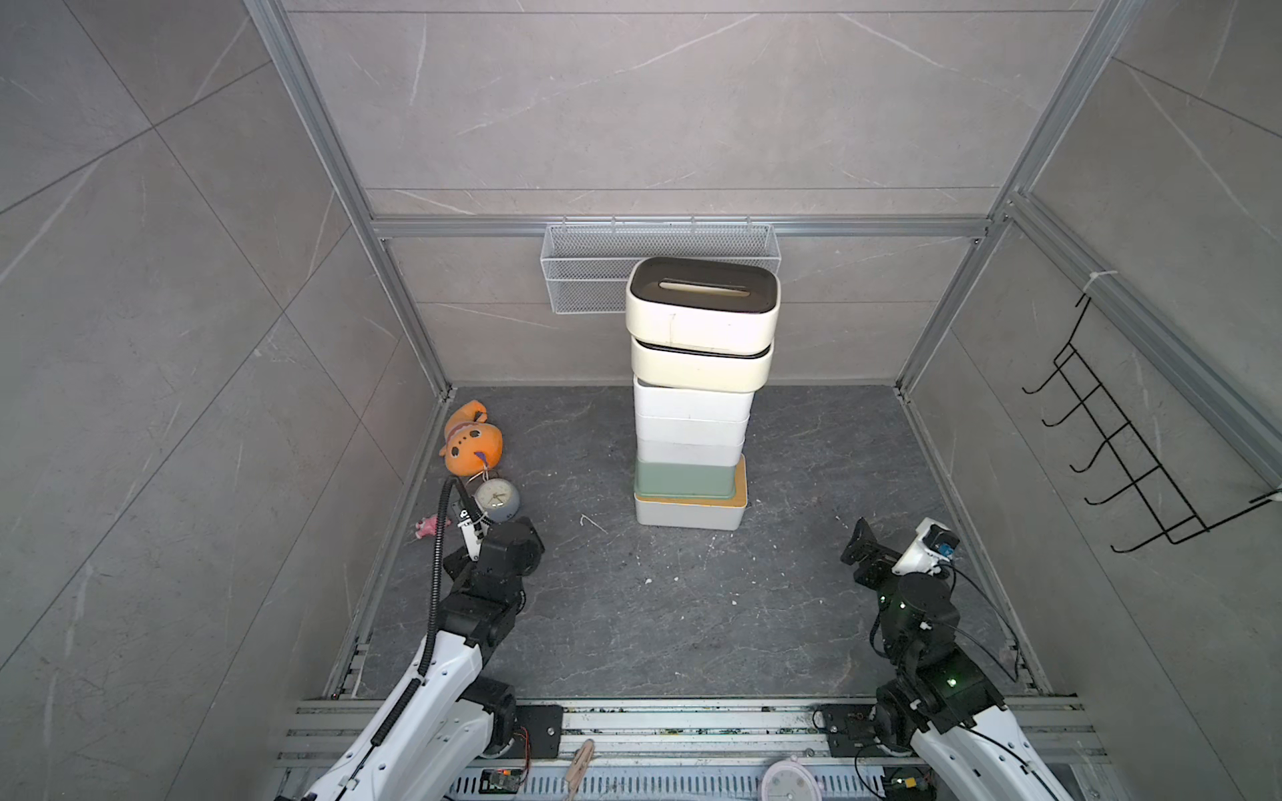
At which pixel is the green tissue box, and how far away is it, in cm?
(653, 480), 89.4 cm
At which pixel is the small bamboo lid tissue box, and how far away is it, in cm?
(650, 453), 82.9 cm
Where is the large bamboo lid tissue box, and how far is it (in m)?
(683, 514), 0.921 m
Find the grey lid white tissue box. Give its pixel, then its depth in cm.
(650, 400), 72.6 cm
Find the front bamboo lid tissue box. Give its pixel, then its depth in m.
(720, 431), 0.775 m
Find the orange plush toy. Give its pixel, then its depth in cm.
(473, 444), 100.0 cm
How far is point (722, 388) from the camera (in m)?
0.696
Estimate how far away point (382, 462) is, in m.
1.021
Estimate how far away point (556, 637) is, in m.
0.845
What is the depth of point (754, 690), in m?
0.793
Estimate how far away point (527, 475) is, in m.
1.061
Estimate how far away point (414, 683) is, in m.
0.495
